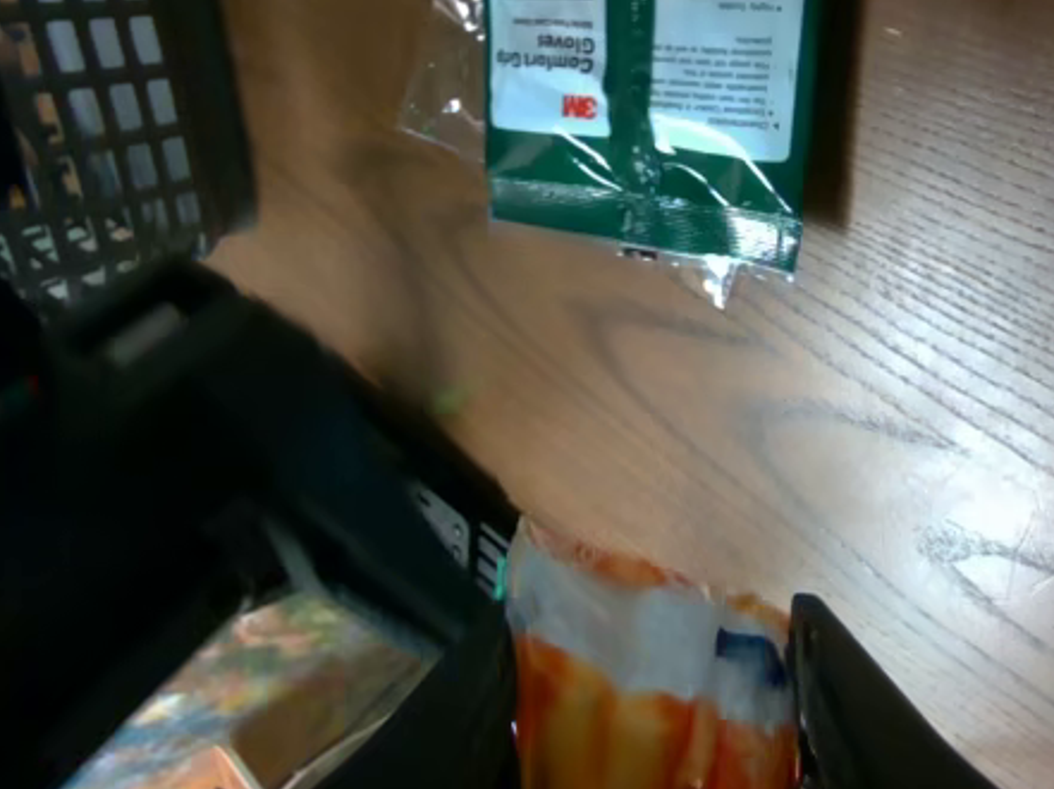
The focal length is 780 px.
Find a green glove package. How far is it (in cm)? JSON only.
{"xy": [653, 49], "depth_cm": 26.4}
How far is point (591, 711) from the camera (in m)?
0.077
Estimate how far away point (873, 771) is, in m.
0.059
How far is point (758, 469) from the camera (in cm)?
35.3
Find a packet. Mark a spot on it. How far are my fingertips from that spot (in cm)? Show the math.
Where the fingertips would meet: at (641, 665), depth ≈ 9.5 cm
Packet: at (658, 732), depth ≈ 7.6 cm
Ahead = object depth - fingertip depth = 7.6 - 9.5 = -1.9 cm
Right of the fingertips ≈ 0.2 cm
Down from the fingertips ≈ 0.0 cm
Straight-line distance = √(ahead² + right² + down²) = √((-1.9)² + 0.2² + 0.0²) = 1.9 cm
